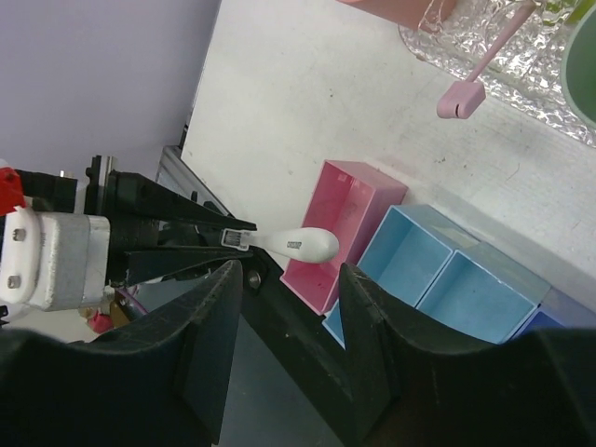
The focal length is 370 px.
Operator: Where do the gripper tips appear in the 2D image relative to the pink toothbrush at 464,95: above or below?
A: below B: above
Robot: A
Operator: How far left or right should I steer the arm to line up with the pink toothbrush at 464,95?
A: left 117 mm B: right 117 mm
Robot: B
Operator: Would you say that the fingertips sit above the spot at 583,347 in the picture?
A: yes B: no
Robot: A
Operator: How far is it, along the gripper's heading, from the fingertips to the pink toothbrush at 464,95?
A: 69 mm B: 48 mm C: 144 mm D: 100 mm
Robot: C
